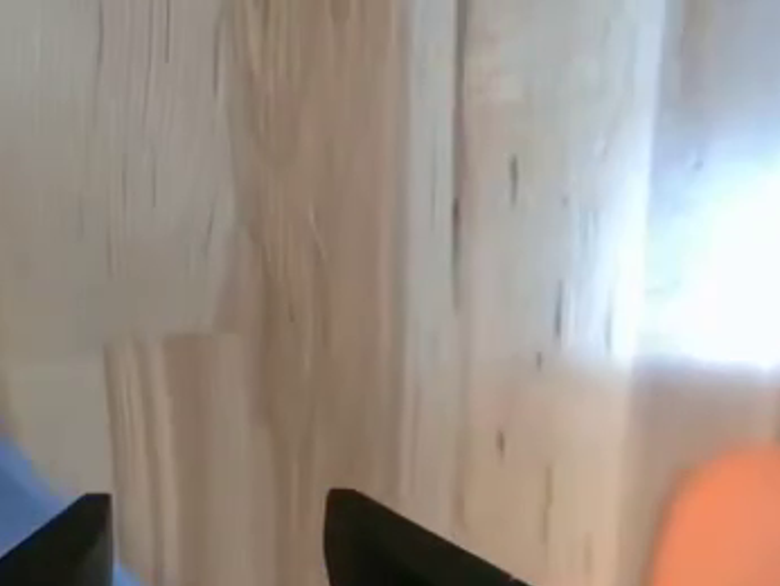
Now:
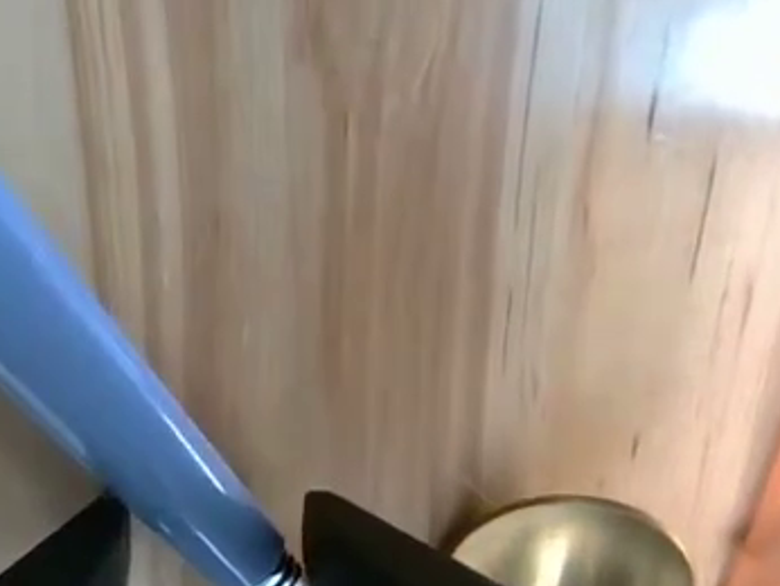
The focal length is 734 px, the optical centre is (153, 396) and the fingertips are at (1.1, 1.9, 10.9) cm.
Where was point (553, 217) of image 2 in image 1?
[438, 508]
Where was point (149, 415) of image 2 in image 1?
out of view
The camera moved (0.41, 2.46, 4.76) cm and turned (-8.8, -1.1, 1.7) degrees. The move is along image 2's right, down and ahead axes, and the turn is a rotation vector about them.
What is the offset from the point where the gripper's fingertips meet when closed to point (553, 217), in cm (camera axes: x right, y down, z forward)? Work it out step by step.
In image 1: (438, 508)
Lens distortion: small
Corrected for the turn = (438, 508) rotated by (8.8, 1.1, -1.7) degrees = (453, 386)
Disparity in y = 386 - 217 = 169 px
Pixels from centre = 386 - 396 = -10 px
Depth = (focal length × move down - pixels from centre × move ahead) / disparity = (734 × 2.46 - (-10) × 4.76) / 169 = (1805.64 - (-47.6)) / 169 = 1853.24 / 169 = 11.0 cm
Right of the camera = (x - centre x) × depth / focal length = (553 - 153) × 11.0 / 734 = 6.0 cm
Down from the camera = (y - centre y) × depth / focal length = (217 - 396) × 11.0 / 734 = -2.7 cm
From the fingertips = (right, down, depth) - fingertips = (6.0, -2.7, 11.0) - (1.1, 1.9, 10.9) = (4.9, -4.6, 0.1) cm
Between the fingers? no
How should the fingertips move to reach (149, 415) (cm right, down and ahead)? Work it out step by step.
In image 1: out of view, so can't triangulate
Estimated depth ≈ 9.2 cm
Right of the camera = (x - centre x) × depth / focal length = (149 - 153) × 9.2 / 734 = -0.1 cm
Down from the camera = (y - centre y) × depth / focal length = (415 - 396) × 9.2 / 734 = 0.2 cm
From the fingertips = (right, down, depth) - fingertips = (-0.1, 0.2, 9.2) - (1.1, 1.9, 10.9) = (-1.2, -1.7, -1.7) cm
Between the fingers? no
